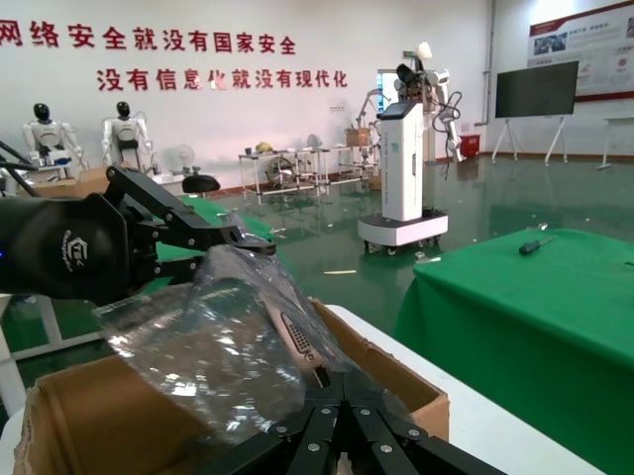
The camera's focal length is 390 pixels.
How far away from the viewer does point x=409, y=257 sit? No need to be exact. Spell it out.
eleven feet
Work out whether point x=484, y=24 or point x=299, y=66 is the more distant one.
point x=484, y=24
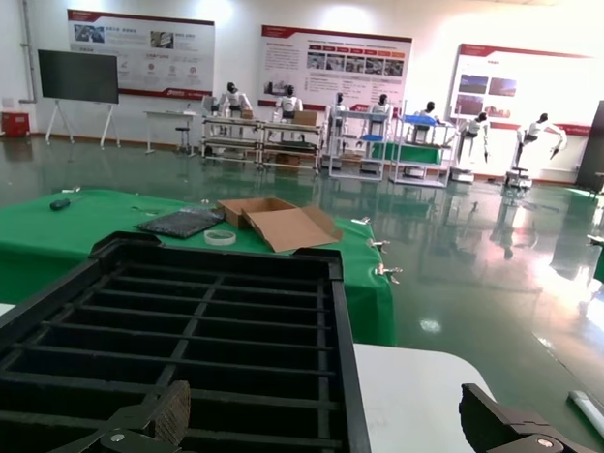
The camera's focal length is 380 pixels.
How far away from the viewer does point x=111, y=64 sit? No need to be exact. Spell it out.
twenty-two feet
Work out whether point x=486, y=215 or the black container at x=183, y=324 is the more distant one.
point x=486, y=215
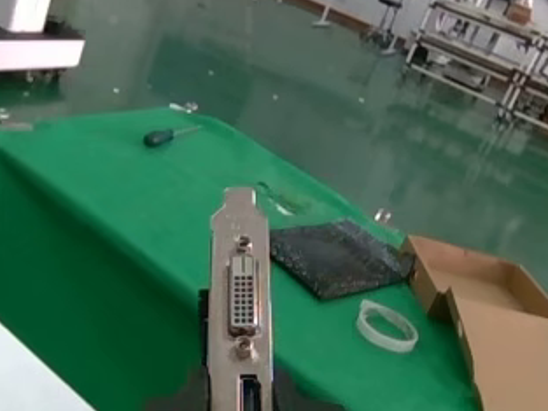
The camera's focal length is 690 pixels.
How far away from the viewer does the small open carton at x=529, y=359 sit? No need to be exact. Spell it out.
four feet
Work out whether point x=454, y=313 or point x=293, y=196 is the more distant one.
point x=293, y=196
